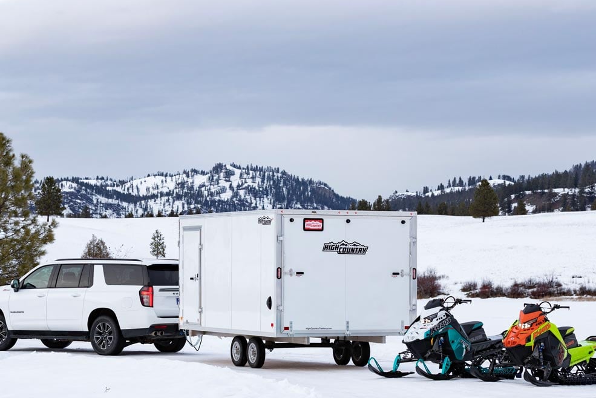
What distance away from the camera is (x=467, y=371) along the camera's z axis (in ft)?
49.0

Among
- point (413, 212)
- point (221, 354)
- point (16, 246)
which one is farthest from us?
point (16, 246)

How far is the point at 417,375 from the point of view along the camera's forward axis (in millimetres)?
15556

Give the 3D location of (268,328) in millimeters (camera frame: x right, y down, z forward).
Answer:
(-515, 2238, 15437)

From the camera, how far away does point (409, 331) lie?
14918mm

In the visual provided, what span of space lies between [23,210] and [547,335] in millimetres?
34371

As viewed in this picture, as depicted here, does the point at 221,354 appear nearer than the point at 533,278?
Yes

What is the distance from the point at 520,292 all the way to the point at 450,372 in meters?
41.7

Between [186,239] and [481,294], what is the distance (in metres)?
40.7

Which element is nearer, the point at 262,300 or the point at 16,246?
the point at 262,300

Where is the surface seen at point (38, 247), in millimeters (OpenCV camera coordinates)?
(-12822, 2391, 43631)

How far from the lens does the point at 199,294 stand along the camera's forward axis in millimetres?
17285

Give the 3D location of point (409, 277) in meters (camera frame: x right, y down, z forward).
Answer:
(2.04, 1.44, 16.37)

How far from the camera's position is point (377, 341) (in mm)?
16494

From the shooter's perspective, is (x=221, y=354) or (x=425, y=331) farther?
(x=221, y=354)

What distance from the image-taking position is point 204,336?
26671 mm

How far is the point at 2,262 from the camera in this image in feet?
139

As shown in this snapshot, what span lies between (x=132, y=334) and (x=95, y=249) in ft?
129

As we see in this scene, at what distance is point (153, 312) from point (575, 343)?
27.4ft

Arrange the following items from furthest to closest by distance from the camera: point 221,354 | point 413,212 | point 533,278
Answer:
point 533,278
point 221,354
point 413,212

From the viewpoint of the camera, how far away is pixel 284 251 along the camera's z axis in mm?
15530

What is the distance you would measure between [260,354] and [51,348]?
267 inches

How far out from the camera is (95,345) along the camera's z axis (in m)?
18.4
